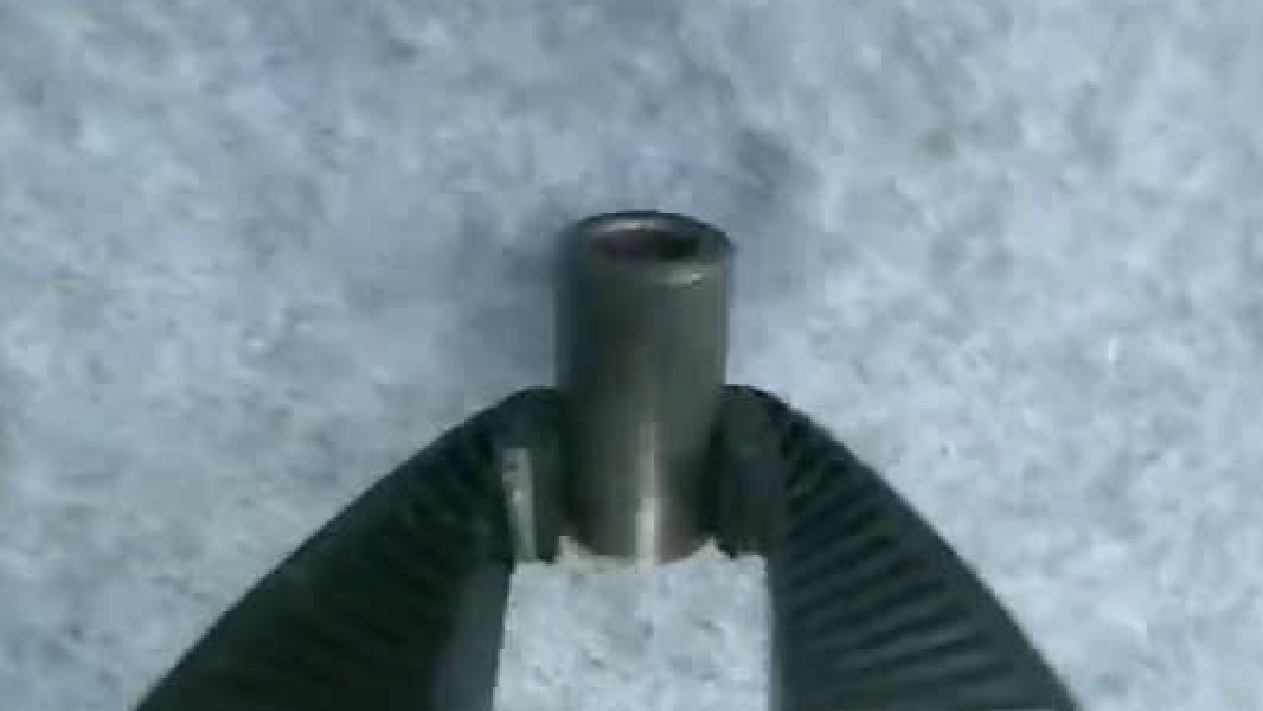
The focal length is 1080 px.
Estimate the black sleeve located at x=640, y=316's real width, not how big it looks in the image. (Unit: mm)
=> About 17 millimeters
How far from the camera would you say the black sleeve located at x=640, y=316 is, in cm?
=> About 10.5 centimeters
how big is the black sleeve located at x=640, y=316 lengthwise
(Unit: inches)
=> About 1.4 inches
